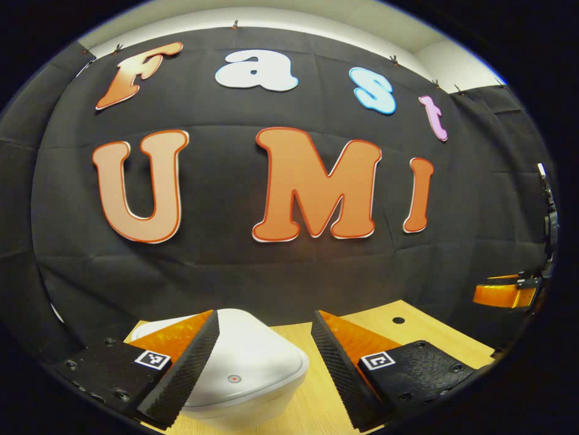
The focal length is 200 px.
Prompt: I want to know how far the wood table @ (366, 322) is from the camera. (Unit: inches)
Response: 26.4

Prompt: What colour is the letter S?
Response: The letter S is blue.

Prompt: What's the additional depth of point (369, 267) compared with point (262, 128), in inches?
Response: 7.4

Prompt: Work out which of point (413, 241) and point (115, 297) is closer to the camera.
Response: point (115, 297)

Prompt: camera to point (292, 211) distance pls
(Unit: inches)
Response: 20.3

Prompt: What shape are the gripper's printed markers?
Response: The printed markers are square.

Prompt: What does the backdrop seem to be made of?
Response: It seems to be made of fabric.

